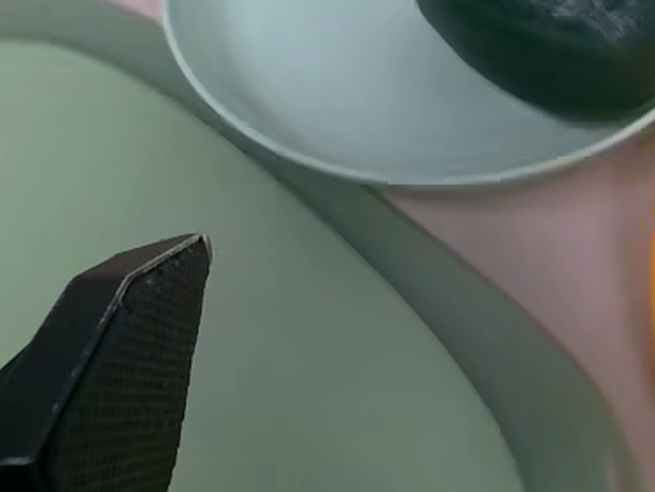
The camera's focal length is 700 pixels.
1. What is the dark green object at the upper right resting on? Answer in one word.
Plate
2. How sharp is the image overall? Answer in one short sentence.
The image is rather soft and blurry, with little fine detail.
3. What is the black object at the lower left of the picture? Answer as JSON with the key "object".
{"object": "gripper finger"}
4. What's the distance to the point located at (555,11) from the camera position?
18.6 cm.
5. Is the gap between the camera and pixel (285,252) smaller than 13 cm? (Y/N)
N.
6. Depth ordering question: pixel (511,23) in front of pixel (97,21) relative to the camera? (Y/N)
Y.
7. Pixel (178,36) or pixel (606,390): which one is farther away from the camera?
Pixel (178,36).
